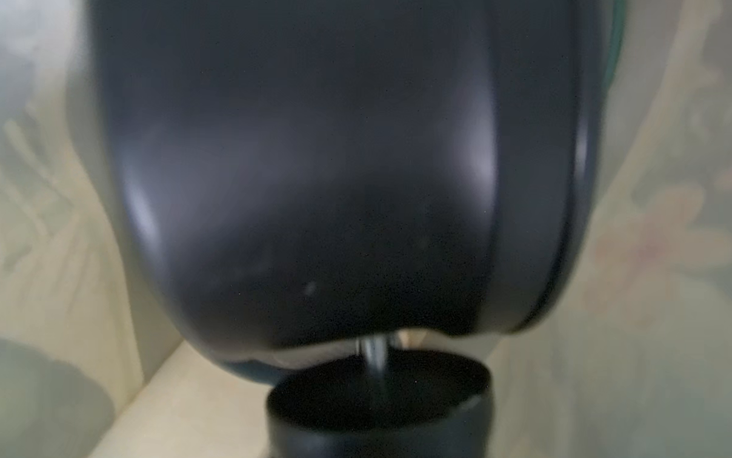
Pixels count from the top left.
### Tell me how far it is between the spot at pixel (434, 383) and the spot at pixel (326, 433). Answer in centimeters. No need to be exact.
2 cm

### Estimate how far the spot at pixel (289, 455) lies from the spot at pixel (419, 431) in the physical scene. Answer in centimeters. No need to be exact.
2 cm

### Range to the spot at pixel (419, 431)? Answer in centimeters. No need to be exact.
7 cm

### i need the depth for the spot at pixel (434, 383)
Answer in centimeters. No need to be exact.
7 cm

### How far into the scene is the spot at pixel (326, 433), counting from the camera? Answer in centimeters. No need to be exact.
7 cm

